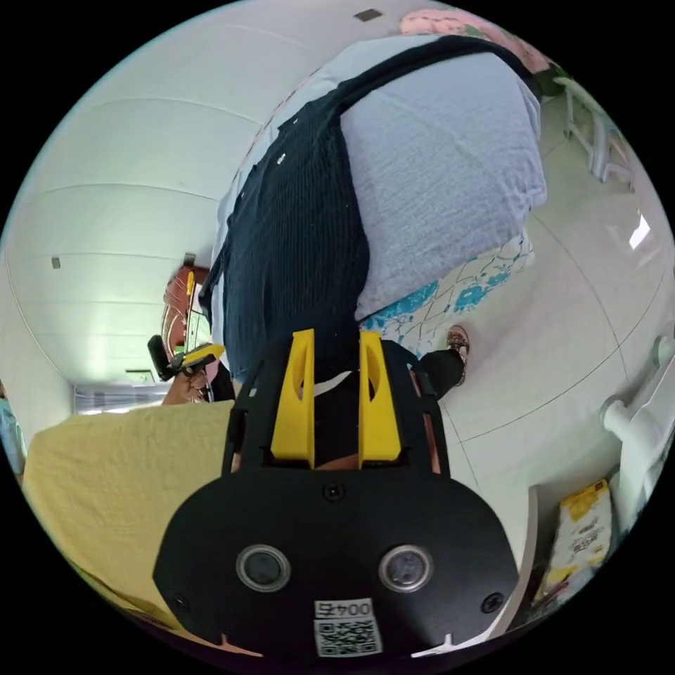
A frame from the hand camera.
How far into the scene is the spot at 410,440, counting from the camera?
6.3 cm
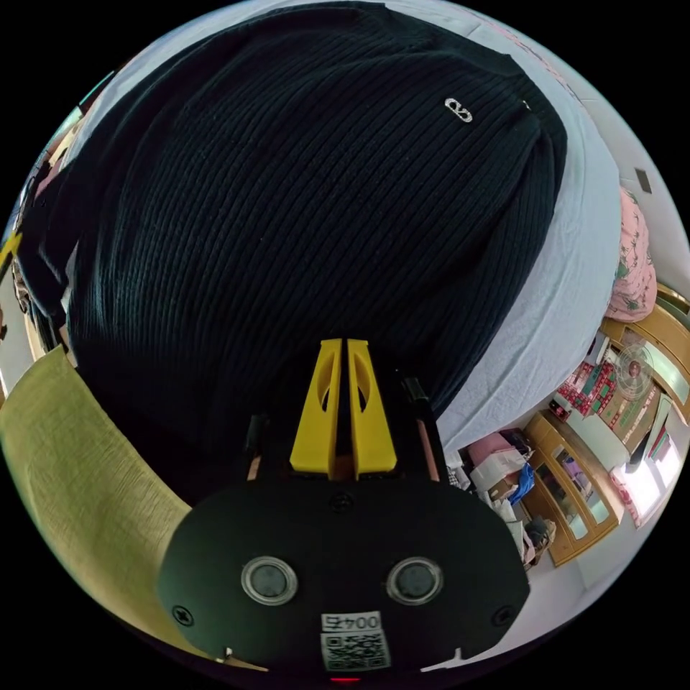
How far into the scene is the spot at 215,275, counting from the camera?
13.5 cm
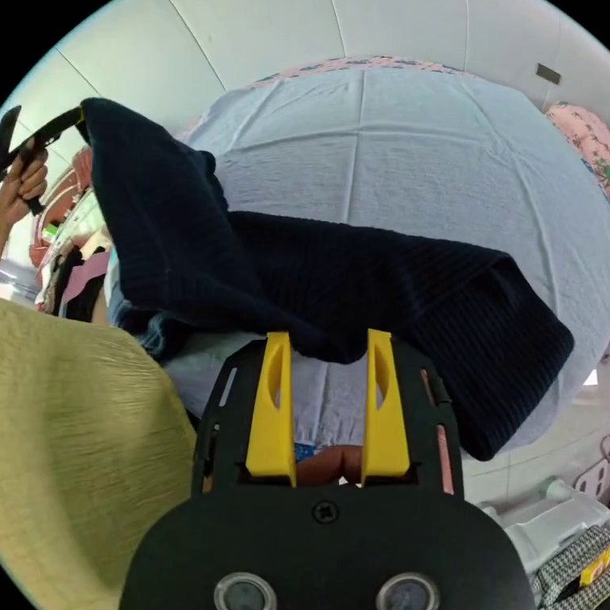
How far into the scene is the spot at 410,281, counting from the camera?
19.0 cm
